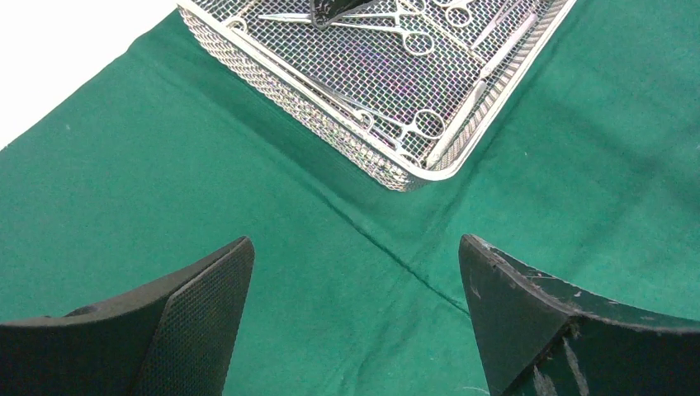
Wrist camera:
Prompt: State how much farther from the camera point column 659, row 235 is than point column 314, row 224. Measure in millimeters.
Response: 49 mm

Prompt: Determine whether point column 253, row 374 is positioned farther from the camera than point column 490, row 314.
Response: Yes

Prompt: dist point column 490, row 314 to point column 314, row 224? Measure in millimeters.
Response: 189 mm

